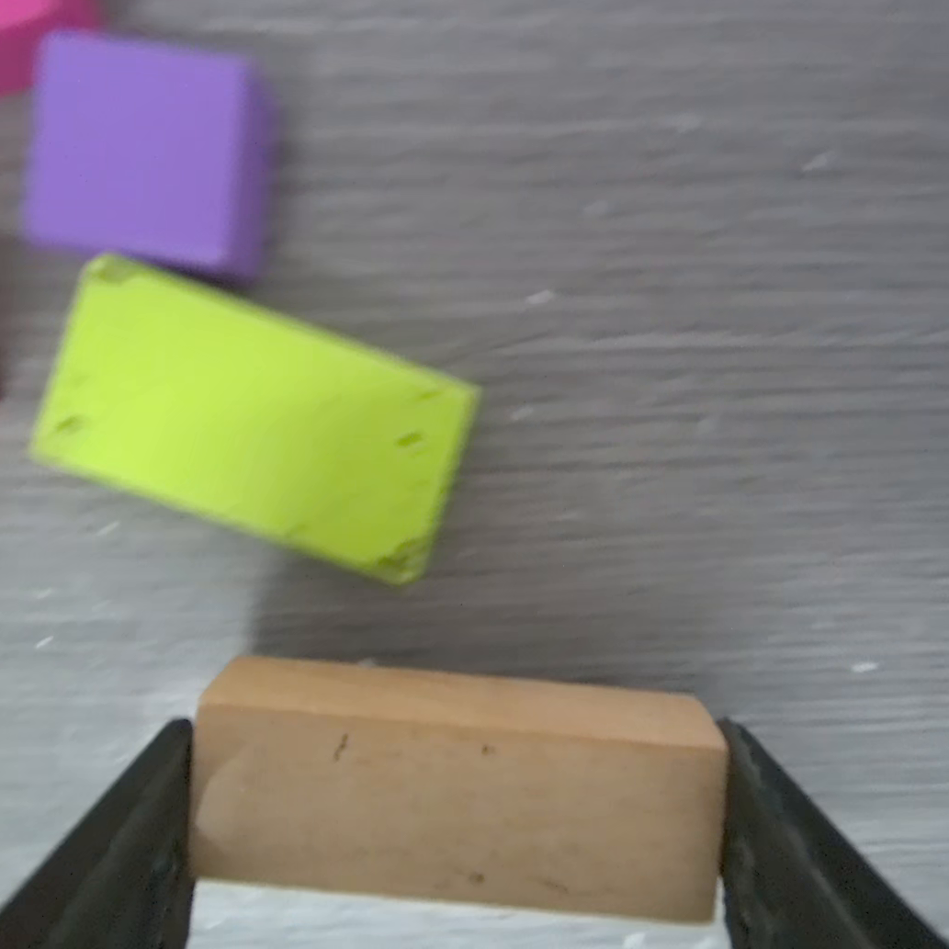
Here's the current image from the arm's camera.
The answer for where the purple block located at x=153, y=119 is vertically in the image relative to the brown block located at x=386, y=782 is up.
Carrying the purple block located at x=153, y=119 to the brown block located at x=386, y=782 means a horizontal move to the right in the frame.
